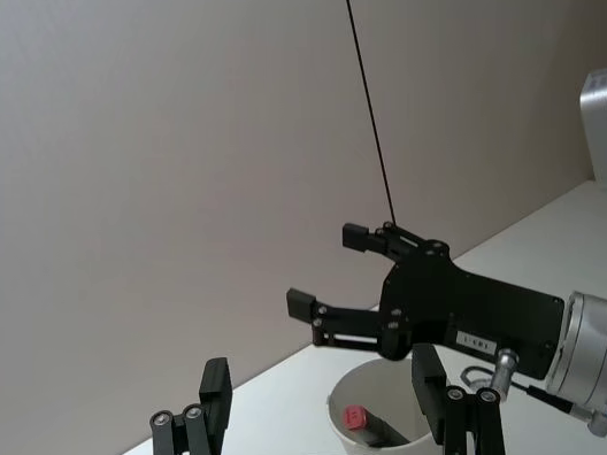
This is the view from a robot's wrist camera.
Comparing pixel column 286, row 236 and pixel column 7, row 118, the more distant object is pixel column 286, row 236.
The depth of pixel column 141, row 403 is 19.1 inches.
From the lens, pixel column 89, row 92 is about 15.5 inches away.
